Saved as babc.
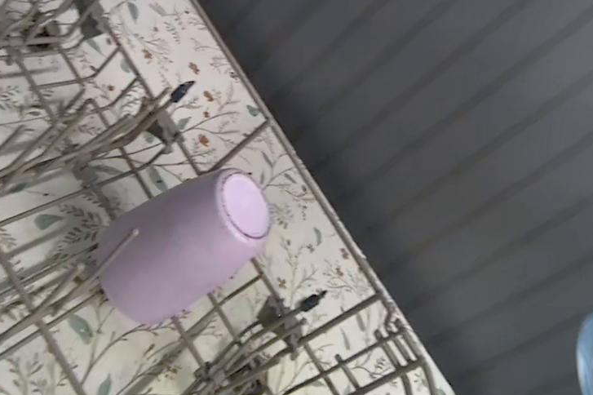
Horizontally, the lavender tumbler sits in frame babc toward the left.
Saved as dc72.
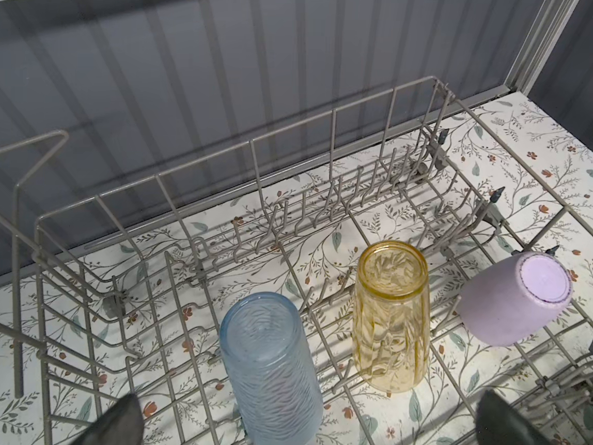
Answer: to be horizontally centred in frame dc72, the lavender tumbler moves left.
